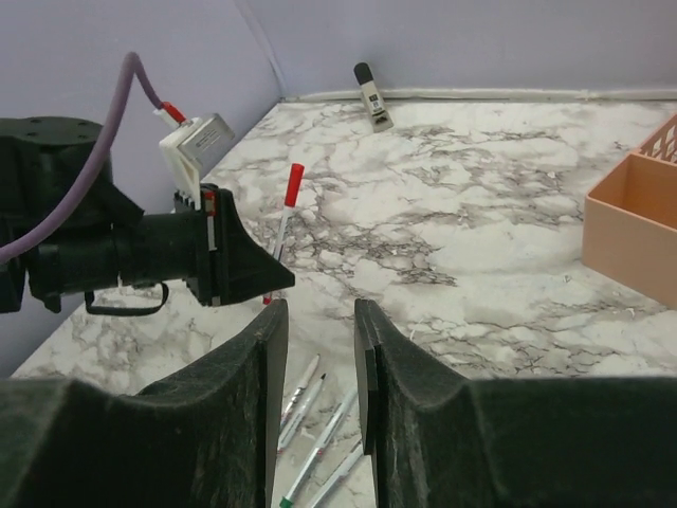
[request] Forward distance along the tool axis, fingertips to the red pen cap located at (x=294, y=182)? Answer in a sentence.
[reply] In the gripper's forward direction, the gap from the tips to the red pen cap located at (x=294, y=182) measures 227 mm.
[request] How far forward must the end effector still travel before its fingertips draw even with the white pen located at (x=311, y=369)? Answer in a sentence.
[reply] To be level with the white pen located at (x=311, y=369), the gripper must still advance 102 mm.
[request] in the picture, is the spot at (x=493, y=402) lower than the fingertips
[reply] Yes.
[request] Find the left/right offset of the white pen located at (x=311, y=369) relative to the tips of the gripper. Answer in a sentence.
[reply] The lateral offset of the white pen located at (x=311, y=369) from the gripper fingertips is 21 mm to the left.
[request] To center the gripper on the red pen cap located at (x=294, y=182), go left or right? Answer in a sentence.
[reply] The red pen cap located at (x=294, y=182) lies to the gripper's left.
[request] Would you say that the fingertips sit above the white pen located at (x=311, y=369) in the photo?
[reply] Yes.
